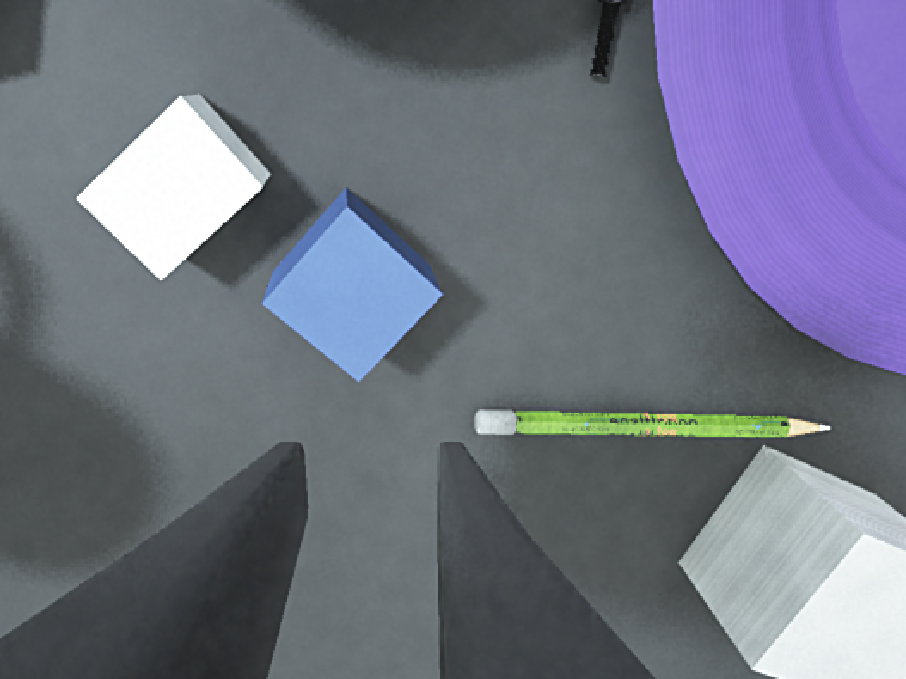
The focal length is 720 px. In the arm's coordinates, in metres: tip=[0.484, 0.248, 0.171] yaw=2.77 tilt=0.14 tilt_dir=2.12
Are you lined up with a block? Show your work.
Block: at (351, 286)
Where the gripper would land: (361, 336)
Error right in the picture ~ -0.002 m
Error up in the picture ~ 0.013 m
Picture right, in the arm's axes = (cos(yaw), sin(yaw)) = (cos(2.77), sin(2.77)) = (-0.932, 0.363)
Picture up, in the arm's axes = (-sin(yaw), cos(yaw)) = (-0.363, -0.932)
Move = error right * picture right + error up * picture up = -0.002 * (-0.932, 0.363) + 0.013 * (-0.363, -0.932) = (-0.003, -0.013) m
Target = tip + move = (0.484, 0.248) + (-0.003, -0.013) = (0.481, 0.235) m
Length of the move = sqrt((-0.003)**2 + (-0.013)**2) = 0.013 m
Lined up (within 0.02 m)? 0.013 < 0.02, so yes
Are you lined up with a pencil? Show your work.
Pencil: at (638, 423)
Where the gripper would land: (361, 336)
Error right in the picture ~ 0.093 m
Error up in the picture ~ -0.044 m
Picture right, in the arm's axes = (cos(yaw), sin(yaw)) = (cos(2.77), sin(2.77)) = (-0.932, 0.363)
Picture up, in the arm's axes = (-sin(yaw), cos(yaw)) = (-0.363, -0.932)
Move = error right * picture right + error up * picture up = 0.093 * (-0.932, 0.363) + (-0.044) * (-0.363, -0.932) = (-0.071, 0.075) m
Target = tip + move = (0.484, 0.248) + (-0.071, 0.075) = (0.413, 0.323) m
Length of the move = sqrt((-0.071)**2 + 0.075**2) = 0.103 m
Lined up (within 0.02 m)? 0.103 >= 0.02, so no
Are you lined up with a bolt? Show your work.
Bolt: at (606, 35)
Where the gripper would land: (361, 336)
Error right in the picture ~ 0.069 m
Error up in the picture ~ 0.073 m
Picture right, in the arm's axes = (cos(yaw), sin(yaw)) = (cos(2.77), sin(2.77)) = (-0.932, 0.363)
Picture up, in the arm's axes = (-sin(yaw), cos(yaw)) = (-0.363, -0.932)
Move = error right * picture right + error up * picture up = 0.069 * (-0.932, 0.363) + 0.073 * (-0.363, -0.932) = (-0.091, -0.043) m
Target = tip + move = (0.484, 0.248) + (-0.091, -0.043) = (0.393, 0.205) m
Length of the move = sqrt((-0.091)**2 + (-0.043)**2) = 0.101 m
Lined up (within 0.02 m)? 0.101 >= 0.02, so no
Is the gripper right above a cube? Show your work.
Cube: at (826, 581)
Where the gripper would land: (361, 336)
Error right in the picture ~ 0.138 m
Error up in the picture ~ -0.076 m
Picture right, in the arm's axes = (cos(yaw), sin(yaw)) = (cos(2.77), sin(2.77)) = (-0.932, 0.363)
Picture up, in the arm's axes = (-sin(yaw), cos(yaw)) = (-0.363, -0.932)
Move = error right * picture right + error up * picture up = 0.138 * (-0.932, 0.363) + (-0.076) * (-0.363, -0.932) = (-0.101, 0.121) m
Target = tip + move = (0.484, 0.248) + (-0.101, 0.121) = (0.383, 0.369) m
Length of the move = sqrt((-0.101)**2 + 0.121**2) = 0.158 m
Lined up (within 0.02 m)? 0.158 >= 0.02, so no
